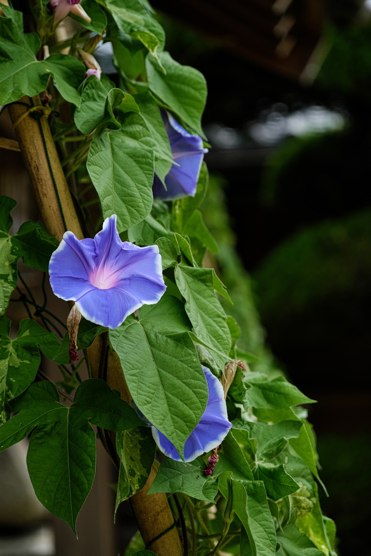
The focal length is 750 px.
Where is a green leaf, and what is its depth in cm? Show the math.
Location: (163, 368)
Edges: (145, 305), (182, 454)
Size in pixels = √((182 - 145)² + (454 - 305)²) = 154 px
True size ≈ 11.5 cm
Distance from the camera = focal length · true size / size in pixels = 750 · 11.5 / 154 = 56.0 cm
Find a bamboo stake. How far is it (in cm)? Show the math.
Location: (54, 226)
Edges: (0, 0), (167, 553)
Size in pixels = √((167 - 0)² + (553 - 0)²) = 578 px
True size ≈ 49.5 cm
Distance from the camera = focal length · true size / size in pixels = 750 · 49.5 / 578 = 64.2 cm
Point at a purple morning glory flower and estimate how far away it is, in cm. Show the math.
Location: (106, 275)
Edges: (49, 264), (164, 286)
Size in pixels = √((164 - 49)² + (286 - 264)²) = 117 px
True size ≈ 8.8 cm
Distance from the camera = focal length · true size / size in pixels = 750 · 8.8 / 117 = 56.4 cm
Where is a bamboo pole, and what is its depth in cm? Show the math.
Location: (43, 170)
Edges: (20, 99), (78, 238)
Size in pixels = √((78 - 20)² + (238 - 99)²) = 151 px
True size ≈ 12.9 cm
Distance from the camera = focal length · true size / size in pixels = 750 · 12.9 / 151 = 64.1 cm
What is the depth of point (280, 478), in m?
0.65
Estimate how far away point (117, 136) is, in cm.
62.9
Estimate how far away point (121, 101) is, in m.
0.63
